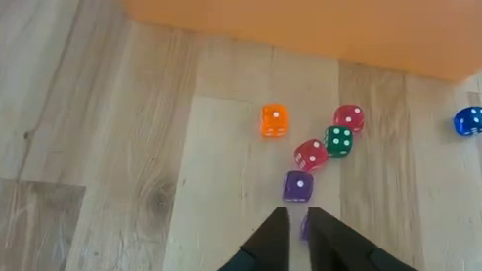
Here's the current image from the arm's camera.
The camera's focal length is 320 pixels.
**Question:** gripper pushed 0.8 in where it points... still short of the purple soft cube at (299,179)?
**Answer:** Yes

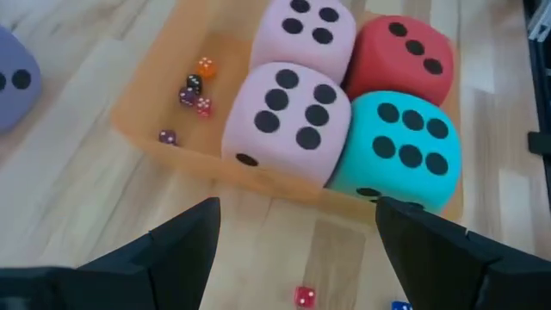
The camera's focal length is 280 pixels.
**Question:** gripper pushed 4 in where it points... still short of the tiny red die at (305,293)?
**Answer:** No

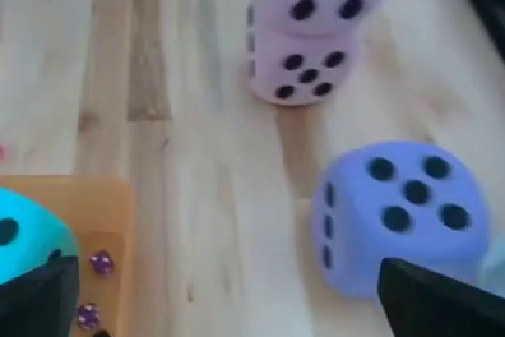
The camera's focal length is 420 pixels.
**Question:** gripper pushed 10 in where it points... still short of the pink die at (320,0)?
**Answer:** No

